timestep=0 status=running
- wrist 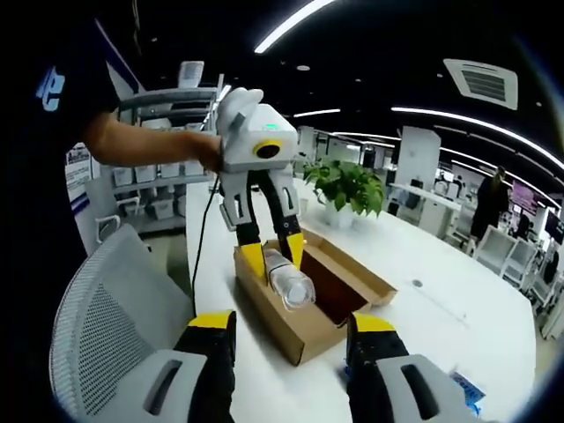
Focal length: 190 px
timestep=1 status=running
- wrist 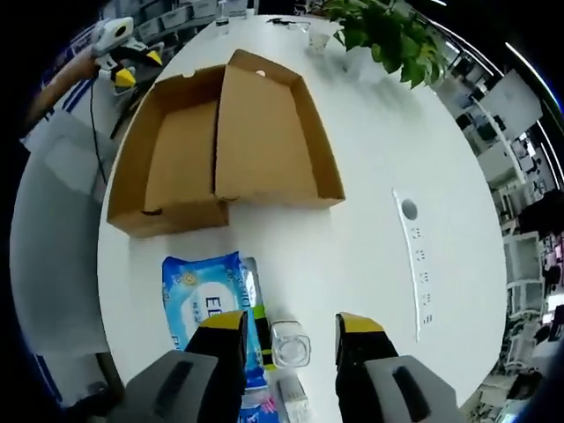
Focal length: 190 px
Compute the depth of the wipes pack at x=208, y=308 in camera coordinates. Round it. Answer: The depth of the wipes pack at x=208, y=308 is 7 in.
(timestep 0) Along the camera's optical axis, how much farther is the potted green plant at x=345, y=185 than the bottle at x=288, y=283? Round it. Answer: The depth gap between the bottle at x=288, y=283 and the farther potted green plant at x=345, y=185 is 22 in.
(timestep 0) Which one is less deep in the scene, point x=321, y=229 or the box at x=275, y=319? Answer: Out of point x=321, y=229 and the box at x=275, y=319, closest to the camera is the box at x=275, y=319.
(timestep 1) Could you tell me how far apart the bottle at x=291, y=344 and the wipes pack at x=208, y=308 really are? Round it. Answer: The bottle at x=291, y=344 and the wipes pack at x=208, y=308 are 5 in apart.
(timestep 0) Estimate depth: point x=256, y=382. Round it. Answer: Point x=256, y=382 is at a depth of 9 in.
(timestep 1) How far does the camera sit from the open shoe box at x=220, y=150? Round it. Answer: From where the picture was taken, the open shoe box at x=220, y=150 is about 7 in away.
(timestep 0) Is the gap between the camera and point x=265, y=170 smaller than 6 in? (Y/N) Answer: N
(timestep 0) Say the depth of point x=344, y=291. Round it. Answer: Relative to the camera, point x=344, y=291 sits at a depth of 14 in.
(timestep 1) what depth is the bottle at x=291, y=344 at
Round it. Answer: The camera sees the bottle at x=291, y=344 at a depth of 5 in.
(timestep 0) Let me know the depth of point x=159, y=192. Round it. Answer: The distance between the lens and point x=159, y=192 is 94 in.
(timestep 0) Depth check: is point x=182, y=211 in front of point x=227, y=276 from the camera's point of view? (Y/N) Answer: N
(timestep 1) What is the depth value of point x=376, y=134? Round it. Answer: The camera sees point x=376, y=134 at a depth of 13 in.
